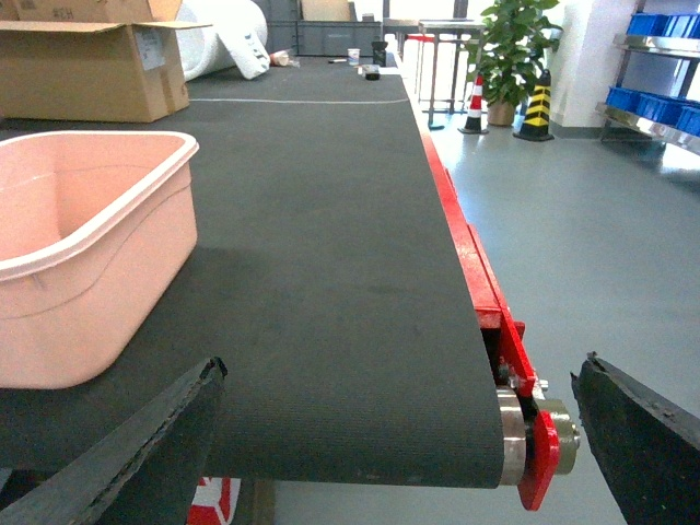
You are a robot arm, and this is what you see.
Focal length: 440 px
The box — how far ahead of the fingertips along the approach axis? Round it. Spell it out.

eight inches

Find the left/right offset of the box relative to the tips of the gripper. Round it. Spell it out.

nine inches left

